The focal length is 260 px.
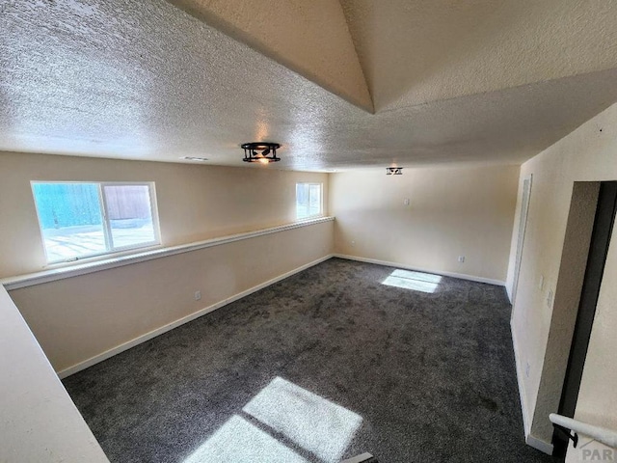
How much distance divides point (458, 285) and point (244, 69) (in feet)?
16.9

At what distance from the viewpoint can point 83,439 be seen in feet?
2.64

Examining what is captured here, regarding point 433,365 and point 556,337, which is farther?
point 433,365

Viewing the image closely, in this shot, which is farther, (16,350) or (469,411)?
(469,411)

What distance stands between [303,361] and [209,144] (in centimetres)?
224

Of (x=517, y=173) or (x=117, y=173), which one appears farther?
(x=517, y=173)

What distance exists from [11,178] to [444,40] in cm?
328

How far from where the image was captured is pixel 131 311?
9.71 ft

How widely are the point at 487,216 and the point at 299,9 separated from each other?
5.15m

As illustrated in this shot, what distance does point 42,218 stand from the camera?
2.47 metres

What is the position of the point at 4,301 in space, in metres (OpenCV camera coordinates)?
(-2.14, 0.49, 1.87)

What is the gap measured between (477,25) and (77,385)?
11.9ft

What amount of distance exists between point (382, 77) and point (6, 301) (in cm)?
277

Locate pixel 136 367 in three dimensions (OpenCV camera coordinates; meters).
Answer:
(-1.72, 1.35, 2.64)

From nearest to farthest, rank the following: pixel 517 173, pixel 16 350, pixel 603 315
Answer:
pixel 603 315, pixel 16 350, pixel 517 173

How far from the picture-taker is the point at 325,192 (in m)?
6.32

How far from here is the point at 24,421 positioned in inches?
35.1

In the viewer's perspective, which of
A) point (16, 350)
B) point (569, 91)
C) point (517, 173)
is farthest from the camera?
point (517, 173)

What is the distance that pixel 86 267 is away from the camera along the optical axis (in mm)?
2578

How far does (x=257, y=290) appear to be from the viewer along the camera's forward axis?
14.8ft

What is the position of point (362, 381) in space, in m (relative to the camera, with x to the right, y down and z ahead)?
(0.50, 1.39, 2.45)

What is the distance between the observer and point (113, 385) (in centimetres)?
240

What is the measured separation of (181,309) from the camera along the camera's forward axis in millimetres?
3445
